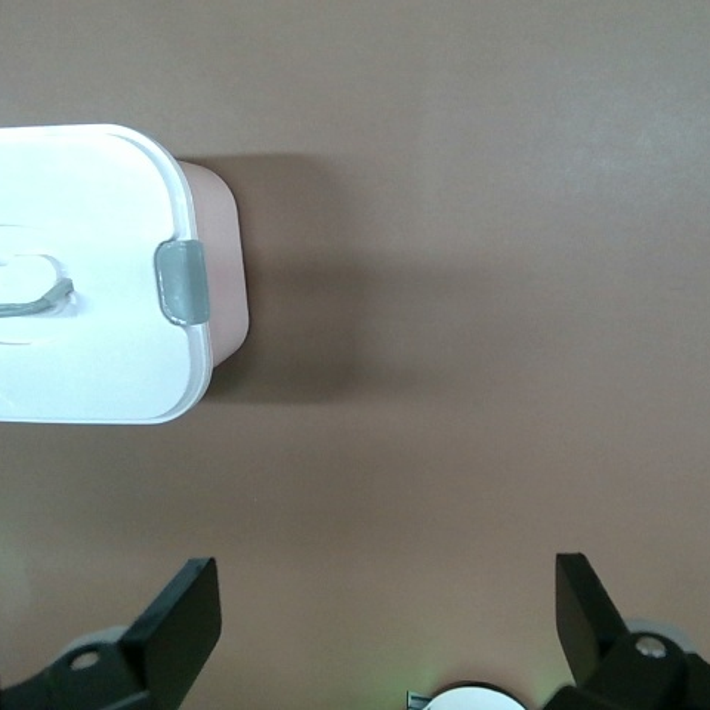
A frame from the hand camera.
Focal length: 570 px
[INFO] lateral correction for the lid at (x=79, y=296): Left
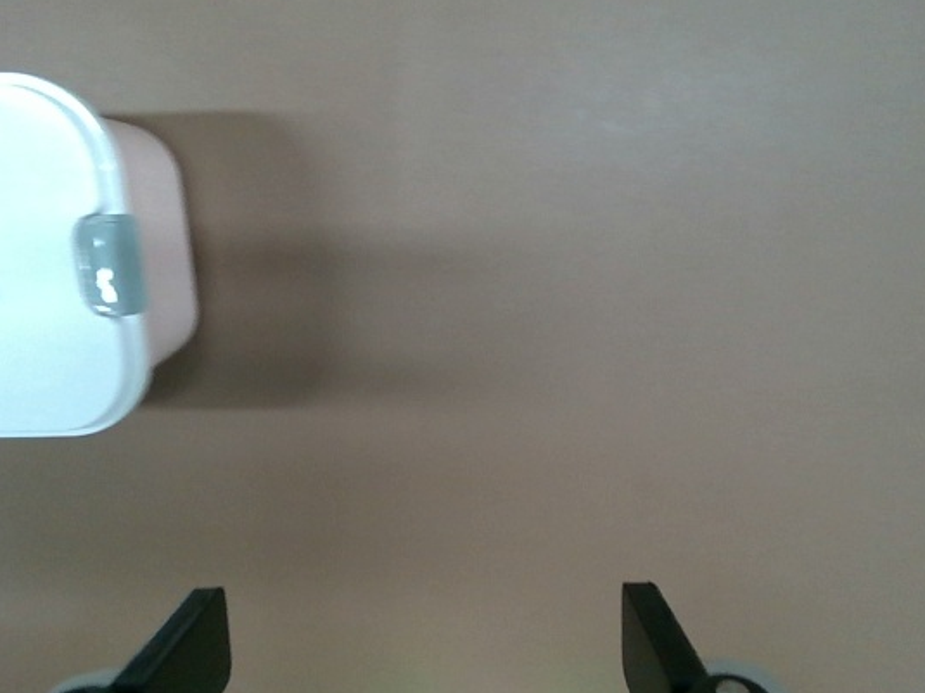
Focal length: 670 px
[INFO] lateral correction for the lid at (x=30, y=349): Left
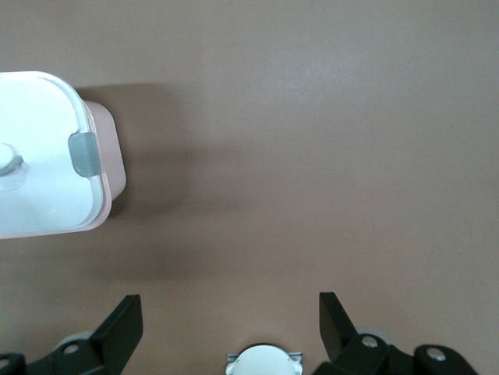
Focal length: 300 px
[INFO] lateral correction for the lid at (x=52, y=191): Left
